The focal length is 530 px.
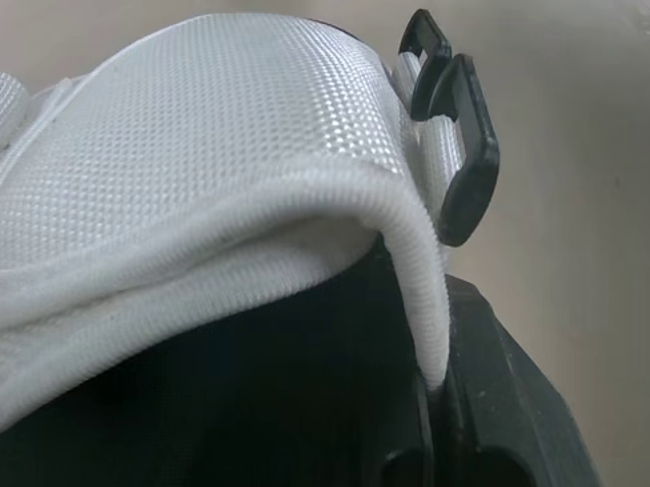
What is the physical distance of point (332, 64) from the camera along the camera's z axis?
0.080m

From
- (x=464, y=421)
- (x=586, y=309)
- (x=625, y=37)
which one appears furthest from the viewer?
(x=625, y=37)

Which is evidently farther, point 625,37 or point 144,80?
point 625,37

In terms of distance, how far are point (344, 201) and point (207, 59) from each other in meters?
0.050

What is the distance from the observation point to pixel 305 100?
0.068m

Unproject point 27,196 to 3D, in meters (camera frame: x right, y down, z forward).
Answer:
(-0.040, -0.006, 0.073)

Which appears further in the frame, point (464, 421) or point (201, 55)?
point (201, 55)

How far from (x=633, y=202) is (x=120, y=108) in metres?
0.157

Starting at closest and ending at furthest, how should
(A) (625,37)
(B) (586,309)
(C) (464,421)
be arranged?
(C) (464,421), (B) (586,309), (A) (625,37)

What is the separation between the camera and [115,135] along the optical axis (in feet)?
0.255

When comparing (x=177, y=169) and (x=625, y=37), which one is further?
(x=625, y=37)

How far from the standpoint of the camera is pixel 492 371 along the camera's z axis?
0.061 metres

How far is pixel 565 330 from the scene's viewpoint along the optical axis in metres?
0.133

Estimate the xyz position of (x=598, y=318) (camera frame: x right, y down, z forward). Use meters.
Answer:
(0.074, 0.020, 0.135)

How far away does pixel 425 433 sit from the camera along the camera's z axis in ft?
0.183

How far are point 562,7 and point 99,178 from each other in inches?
10.88

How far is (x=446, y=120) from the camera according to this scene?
0.273ft

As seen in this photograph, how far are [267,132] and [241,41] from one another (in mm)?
40

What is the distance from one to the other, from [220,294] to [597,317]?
0.379 feet

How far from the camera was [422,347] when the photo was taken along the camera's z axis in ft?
0.201

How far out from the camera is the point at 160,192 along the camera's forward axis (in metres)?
0.062

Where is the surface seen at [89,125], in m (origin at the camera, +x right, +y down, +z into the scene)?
(-0.037, -0.018, 0.085)

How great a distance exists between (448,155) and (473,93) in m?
0.011
